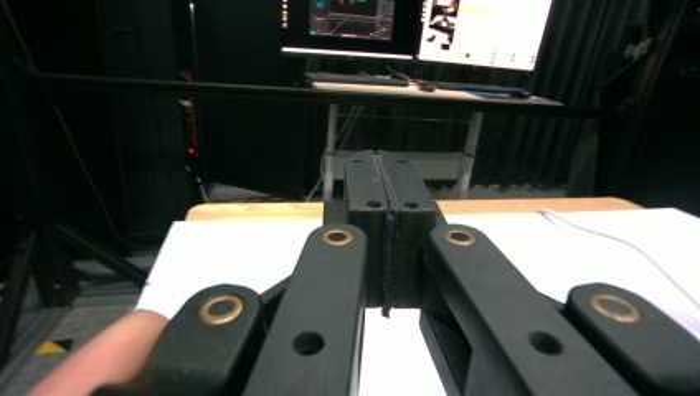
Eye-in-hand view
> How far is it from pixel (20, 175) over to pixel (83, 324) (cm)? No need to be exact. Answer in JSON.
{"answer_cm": 53}
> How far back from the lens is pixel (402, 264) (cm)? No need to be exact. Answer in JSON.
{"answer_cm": 9}
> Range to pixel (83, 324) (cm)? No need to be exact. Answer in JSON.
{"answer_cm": 121}
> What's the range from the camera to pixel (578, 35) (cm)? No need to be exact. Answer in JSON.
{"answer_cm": 230}
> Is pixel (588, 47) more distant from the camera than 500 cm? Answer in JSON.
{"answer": false}
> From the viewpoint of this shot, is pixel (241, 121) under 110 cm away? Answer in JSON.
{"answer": false}
